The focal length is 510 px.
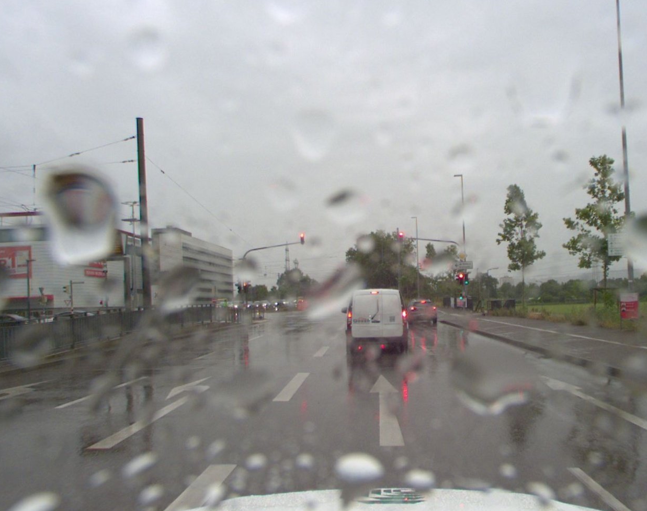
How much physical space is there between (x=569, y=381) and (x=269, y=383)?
535 centimetres

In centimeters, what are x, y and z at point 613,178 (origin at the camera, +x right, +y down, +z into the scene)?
(1258, -330, 2109)

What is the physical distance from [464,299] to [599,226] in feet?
58.7

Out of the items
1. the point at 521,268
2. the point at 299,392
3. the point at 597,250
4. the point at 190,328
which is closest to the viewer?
the point at 299,392

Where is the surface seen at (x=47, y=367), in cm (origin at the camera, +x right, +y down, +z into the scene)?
(-647, 267, 1258)

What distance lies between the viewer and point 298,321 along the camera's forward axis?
65163mm

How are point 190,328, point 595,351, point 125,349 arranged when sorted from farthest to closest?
point 190,328, point 125,349, point 595,351

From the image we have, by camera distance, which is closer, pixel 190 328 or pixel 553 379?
pixel 553 379

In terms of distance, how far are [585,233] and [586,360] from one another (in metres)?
12.8

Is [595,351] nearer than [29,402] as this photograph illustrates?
Yes

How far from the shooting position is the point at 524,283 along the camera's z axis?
37.3 m

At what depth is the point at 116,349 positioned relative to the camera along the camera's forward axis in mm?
15905

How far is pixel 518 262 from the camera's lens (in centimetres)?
3209

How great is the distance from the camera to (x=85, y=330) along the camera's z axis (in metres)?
15.6

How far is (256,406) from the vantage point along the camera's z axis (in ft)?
24.1

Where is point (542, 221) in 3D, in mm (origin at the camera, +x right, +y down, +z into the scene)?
(14270, -2178, 32027)

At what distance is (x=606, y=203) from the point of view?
827 inches

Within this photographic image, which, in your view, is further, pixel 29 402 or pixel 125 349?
pixel 125 349

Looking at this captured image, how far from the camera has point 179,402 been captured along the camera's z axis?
7814 mm

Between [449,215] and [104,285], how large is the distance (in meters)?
27.9

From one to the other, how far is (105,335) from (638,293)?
17383mm

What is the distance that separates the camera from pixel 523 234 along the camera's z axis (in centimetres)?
3218

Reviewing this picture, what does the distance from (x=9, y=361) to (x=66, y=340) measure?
215 centimetres
